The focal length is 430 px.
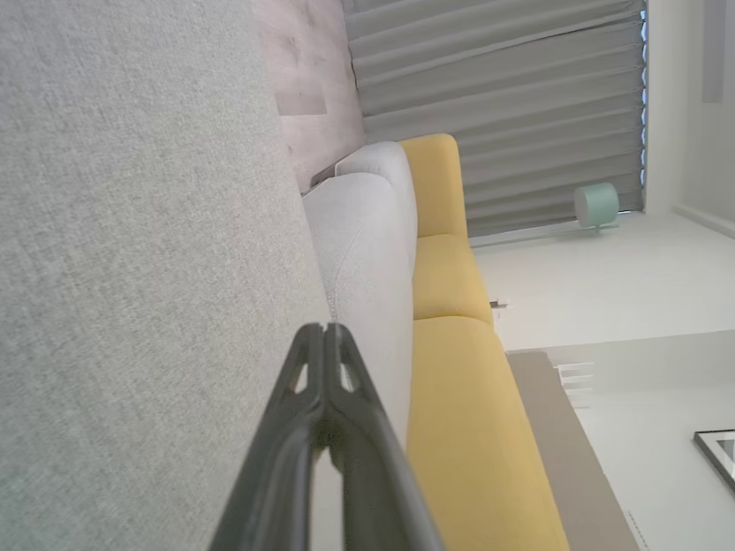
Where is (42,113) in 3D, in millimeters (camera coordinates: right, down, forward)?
(-103, -52, 128)

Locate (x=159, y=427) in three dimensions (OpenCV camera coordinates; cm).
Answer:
(-8.0, 5.9, 15.5)

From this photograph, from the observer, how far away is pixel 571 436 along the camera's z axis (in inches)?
59.10

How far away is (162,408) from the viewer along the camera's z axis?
159 millimetres

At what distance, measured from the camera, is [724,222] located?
3.037m

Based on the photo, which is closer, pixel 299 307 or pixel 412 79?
pixel 299 307

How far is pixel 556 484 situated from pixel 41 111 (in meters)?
1.529

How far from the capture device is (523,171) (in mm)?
3708

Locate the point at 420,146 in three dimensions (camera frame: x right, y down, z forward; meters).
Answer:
(0.329, -0.827, 2.869)

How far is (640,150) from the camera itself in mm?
3505

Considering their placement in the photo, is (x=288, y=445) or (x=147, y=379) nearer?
(x=288, y=445)

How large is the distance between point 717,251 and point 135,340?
135.10 inches

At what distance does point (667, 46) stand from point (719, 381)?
2.386 metres

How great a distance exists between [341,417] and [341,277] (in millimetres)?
622

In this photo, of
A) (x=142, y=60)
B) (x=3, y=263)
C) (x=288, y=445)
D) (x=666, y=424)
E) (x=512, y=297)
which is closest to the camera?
(x=288, y=445)

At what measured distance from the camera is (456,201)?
2.929 metres

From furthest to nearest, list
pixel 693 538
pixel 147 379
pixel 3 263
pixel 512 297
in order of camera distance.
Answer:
pixel 512 297, pixel 693 538, pixel 147 379, pixel 3 263

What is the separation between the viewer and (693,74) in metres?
3.182

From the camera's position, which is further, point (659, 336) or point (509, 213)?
point (509, 213)

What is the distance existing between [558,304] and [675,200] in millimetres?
1786

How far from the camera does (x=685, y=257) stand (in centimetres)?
276.5

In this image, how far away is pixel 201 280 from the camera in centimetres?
19.8

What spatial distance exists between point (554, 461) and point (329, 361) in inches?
61.43
